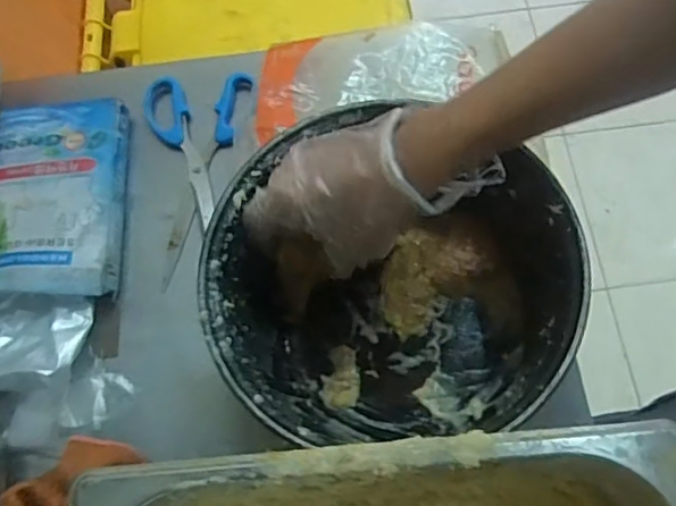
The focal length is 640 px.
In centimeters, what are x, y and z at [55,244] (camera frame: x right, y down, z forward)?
(-21.9, -0.7, 51.3)

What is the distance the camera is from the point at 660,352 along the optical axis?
4.192 ft

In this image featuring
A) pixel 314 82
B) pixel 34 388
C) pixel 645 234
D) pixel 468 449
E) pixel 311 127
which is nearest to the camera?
pixel 468 449

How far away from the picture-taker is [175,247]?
547 millimetres

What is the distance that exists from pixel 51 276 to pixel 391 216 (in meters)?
0.28

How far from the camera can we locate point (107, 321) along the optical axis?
20.74 inches

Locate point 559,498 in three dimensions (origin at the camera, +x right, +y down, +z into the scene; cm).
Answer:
(14.1, 15.6, 40.1)

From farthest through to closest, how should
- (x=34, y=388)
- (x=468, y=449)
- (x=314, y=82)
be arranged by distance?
(x=314, y=82) → (x=34, y=388) → (x=468, y=449)

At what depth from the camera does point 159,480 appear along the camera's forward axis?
0.34m

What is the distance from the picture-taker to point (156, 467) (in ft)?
1.13

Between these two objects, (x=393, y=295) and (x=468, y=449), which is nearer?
(x=468, y=449)

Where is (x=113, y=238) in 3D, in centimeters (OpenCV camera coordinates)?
(-18.2, -1.2, 53.2)

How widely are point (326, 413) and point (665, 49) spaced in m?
0.33

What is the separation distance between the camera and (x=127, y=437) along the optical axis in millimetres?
490

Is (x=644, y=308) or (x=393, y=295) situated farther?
(x=644, y=308)

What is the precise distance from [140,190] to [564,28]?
378 mm

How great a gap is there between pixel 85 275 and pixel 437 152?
0.995 ft

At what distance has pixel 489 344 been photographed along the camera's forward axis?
1.646ft

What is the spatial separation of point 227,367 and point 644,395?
1110 mm

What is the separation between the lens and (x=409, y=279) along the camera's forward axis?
1.628 feet

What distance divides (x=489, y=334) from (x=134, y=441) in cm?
28.1

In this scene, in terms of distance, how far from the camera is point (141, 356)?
1.708ft

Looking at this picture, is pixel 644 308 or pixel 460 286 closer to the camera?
pixel 460 286
